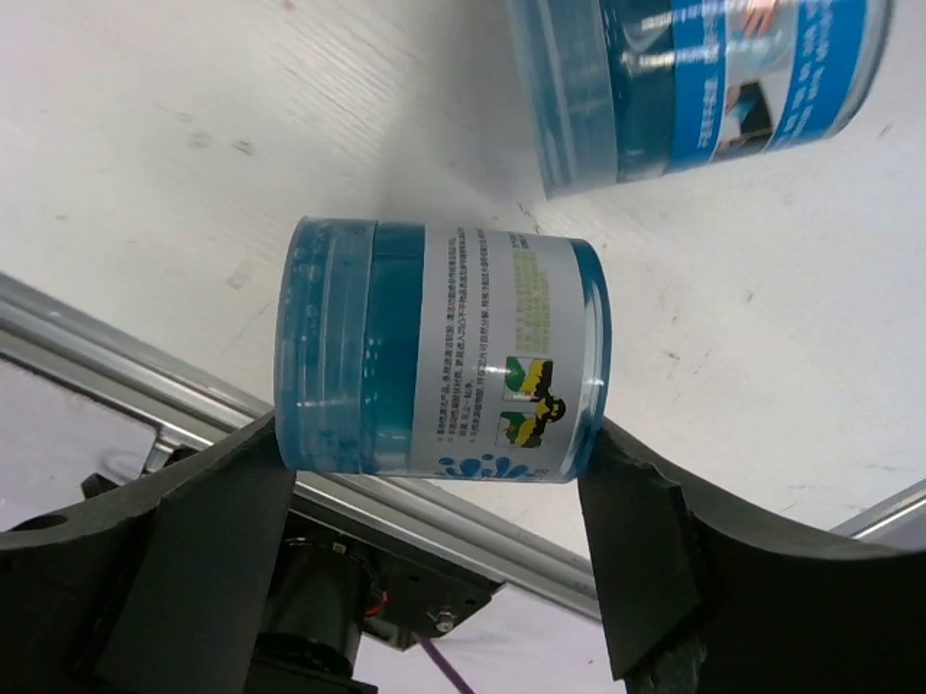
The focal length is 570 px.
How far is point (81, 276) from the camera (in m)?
0.226
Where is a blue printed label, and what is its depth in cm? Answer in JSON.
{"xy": [763, 65], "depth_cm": 11.1}
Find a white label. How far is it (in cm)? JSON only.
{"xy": [502, 307], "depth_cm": 11.6}
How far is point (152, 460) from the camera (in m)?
0.288
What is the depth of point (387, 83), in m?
0.177
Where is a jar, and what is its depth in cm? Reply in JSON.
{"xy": [444, 350], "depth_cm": 11.3}
